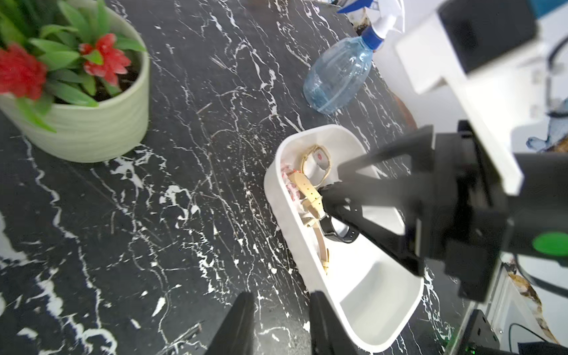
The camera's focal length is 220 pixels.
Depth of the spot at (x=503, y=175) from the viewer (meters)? It's about 0.108 m away.
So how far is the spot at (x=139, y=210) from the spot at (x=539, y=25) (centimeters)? Around 29.1 cm, point to point.
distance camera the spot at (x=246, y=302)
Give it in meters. It's 0.086 m away.
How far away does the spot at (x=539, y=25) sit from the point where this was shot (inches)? I'd say 3.1 in.
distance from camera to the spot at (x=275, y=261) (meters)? It's roughly 0.276 m from the lens.
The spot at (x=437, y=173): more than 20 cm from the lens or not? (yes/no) No.
